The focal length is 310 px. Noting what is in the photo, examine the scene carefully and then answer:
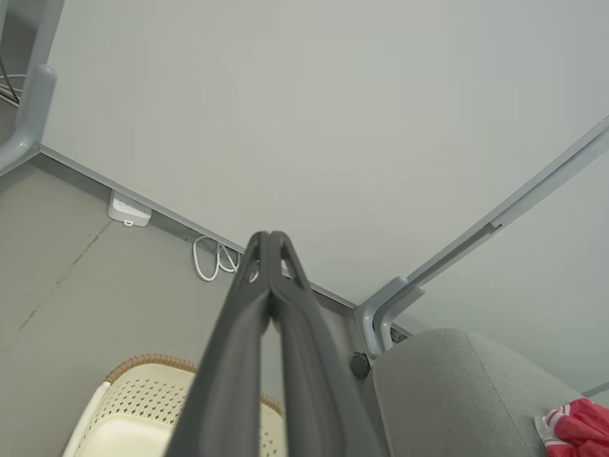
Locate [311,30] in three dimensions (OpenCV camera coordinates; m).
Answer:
(0.012, -0.339, 0.521)

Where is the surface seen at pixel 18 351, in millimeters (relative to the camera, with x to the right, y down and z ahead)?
(-420, 182, 412)

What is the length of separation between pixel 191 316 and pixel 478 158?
70.4 centimetres

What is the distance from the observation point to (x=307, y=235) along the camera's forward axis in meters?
0.79

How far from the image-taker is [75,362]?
1.486ft

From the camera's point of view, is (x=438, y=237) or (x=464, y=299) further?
(x=464, y=299)

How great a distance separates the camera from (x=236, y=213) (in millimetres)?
730

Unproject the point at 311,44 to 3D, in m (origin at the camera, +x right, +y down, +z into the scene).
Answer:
(0.012, -0.322, 0.532)

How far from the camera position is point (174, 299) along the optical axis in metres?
0.65

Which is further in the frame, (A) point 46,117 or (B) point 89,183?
(B) point 89,183

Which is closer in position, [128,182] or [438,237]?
[128,182]

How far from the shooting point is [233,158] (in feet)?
2.12

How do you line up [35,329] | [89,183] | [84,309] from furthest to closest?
[89,183], [84,309], [35,329]

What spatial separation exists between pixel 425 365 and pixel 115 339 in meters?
0.58

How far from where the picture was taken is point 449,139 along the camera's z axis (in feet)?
2.16

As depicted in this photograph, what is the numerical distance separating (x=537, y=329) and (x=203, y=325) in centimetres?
108.9

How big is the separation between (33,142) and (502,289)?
49.06 inches

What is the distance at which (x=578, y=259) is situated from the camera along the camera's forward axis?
89.6 cm

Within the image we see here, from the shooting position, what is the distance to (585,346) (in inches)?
45.86

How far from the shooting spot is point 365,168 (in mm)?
685

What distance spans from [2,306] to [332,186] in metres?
0.64

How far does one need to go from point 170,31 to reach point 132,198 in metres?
0.37

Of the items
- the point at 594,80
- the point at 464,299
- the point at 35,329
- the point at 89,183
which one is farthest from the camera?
the point at 464,299
